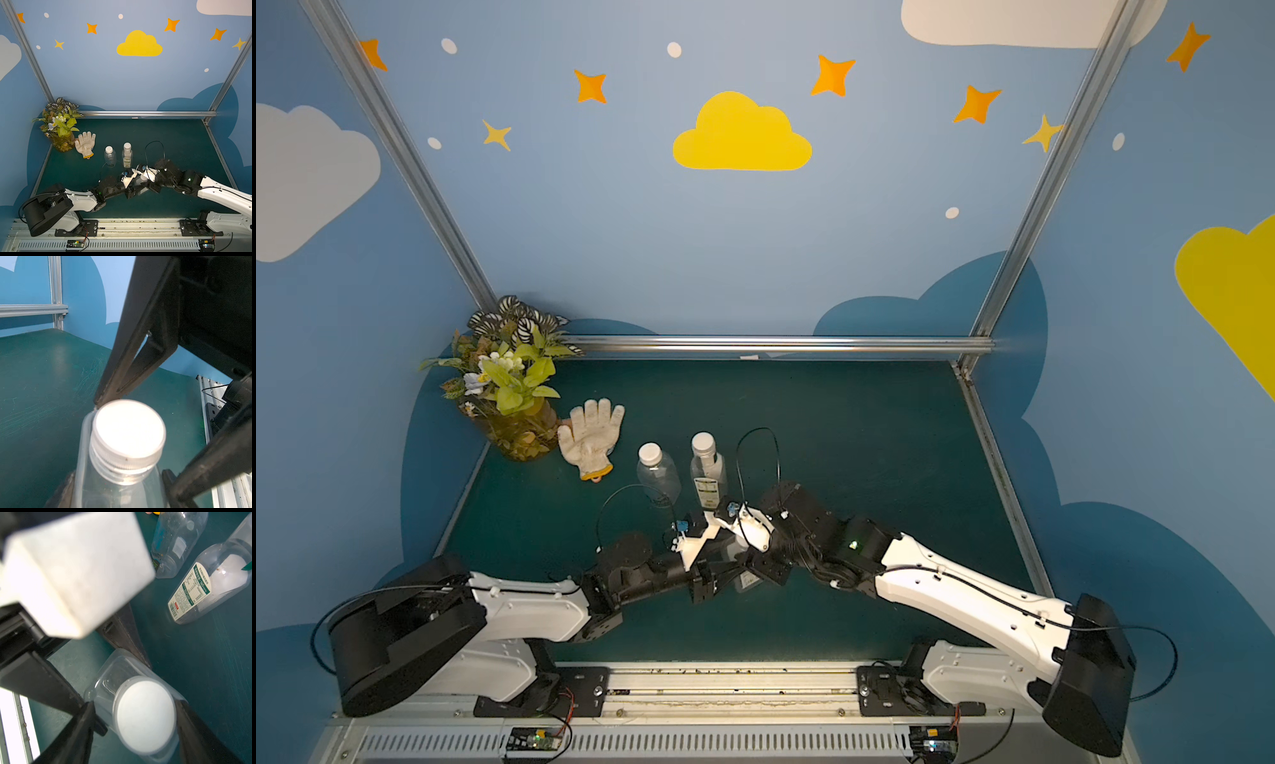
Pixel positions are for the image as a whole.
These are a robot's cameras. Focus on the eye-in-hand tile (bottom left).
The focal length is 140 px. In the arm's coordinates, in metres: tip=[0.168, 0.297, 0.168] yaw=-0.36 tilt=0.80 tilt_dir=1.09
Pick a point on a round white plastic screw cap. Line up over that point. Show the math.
Round white plastic screw cap: at (144, 717)
Going straight down, the gripper lands at: (133, 710)
Error right in the picture ≈ 0.006 m
Error up in the picture ≈ -0.002 m
Picture right, in the arm's axes = (cos(yaw), sin(yaw)) = (cos(-0.36), sin(-0.36)) = (0.936, -0.352)
Picture up, in the arm's axes = (-sin(yaw), cos(yaw)) = (0.352, 0.936)
Move = error right · picture right + error up · picture up = 0.006 · (0.936, -0.352) + (-0.002) · (0.352, 0.936) = (0.005, -0.004) m
New position = tip + move = (0.168, 0.297) + (0.005, -0.004) = (0.173, 0.293) m
Distance to move = √(0.005² + (-0.004)²) = 0.006 m
Lined up before moving (within 0.02 m)? 0.006 < 0.02, so yes
